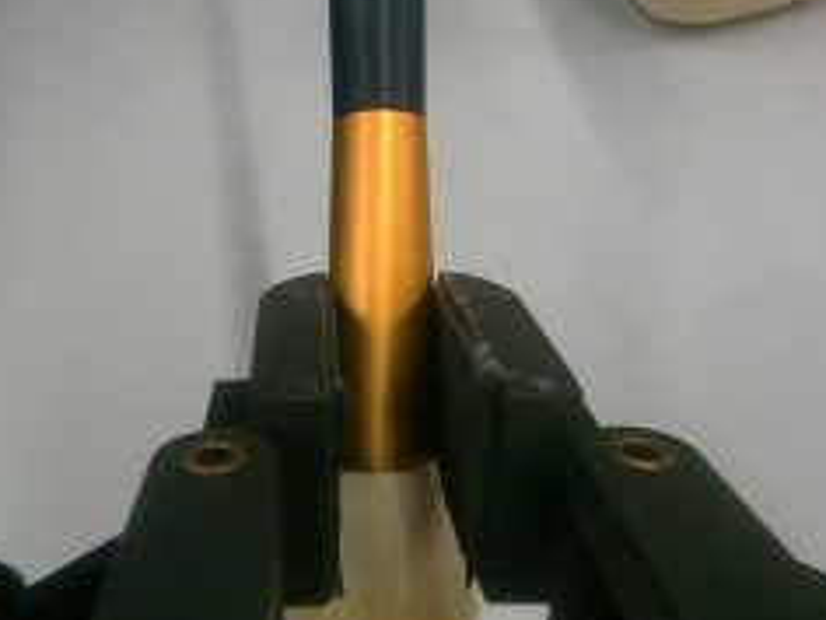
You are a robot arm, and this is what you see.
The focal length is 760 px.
grip width for the gold ferrule at <376, 201>: 1.1 cm.
the gold ferrule at <376, 201> longest dimension: 4.2 cm.
